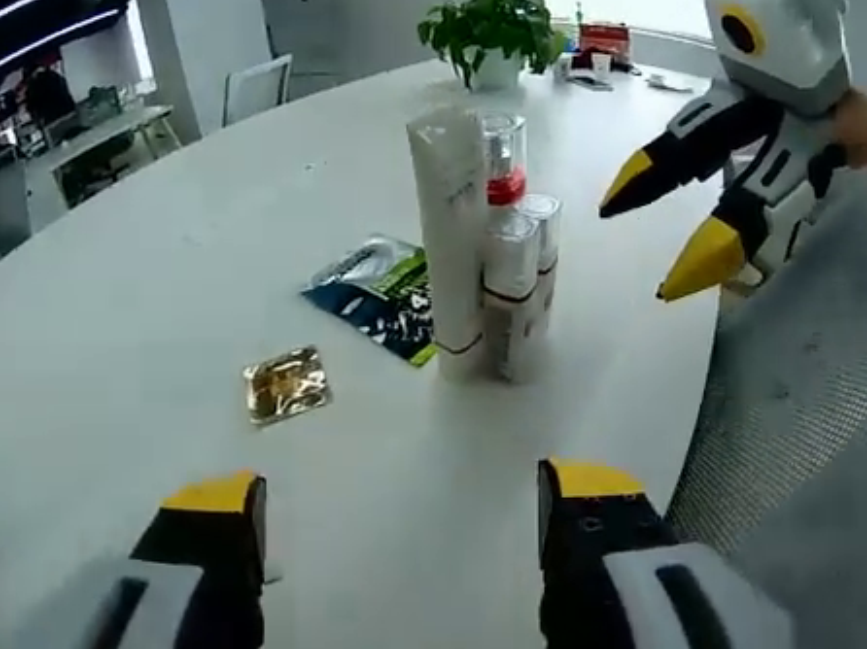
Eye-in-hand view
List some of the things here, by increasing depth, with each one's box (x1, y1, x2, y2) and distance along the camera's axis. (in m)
white squeeze tube: [406, 109, 488, 379], 0.191 m
white bottle: [482, 212, 540, 383], 0.214 m
white bottle: [515, 194, 562, 338], 0.231 m
gold foil packet: [243, 346, 330, 426], 0.304 m
white chair: [222, 54, 294, 126], 1.199 m
red box: [579, 23, 630, 62], 1.258 m

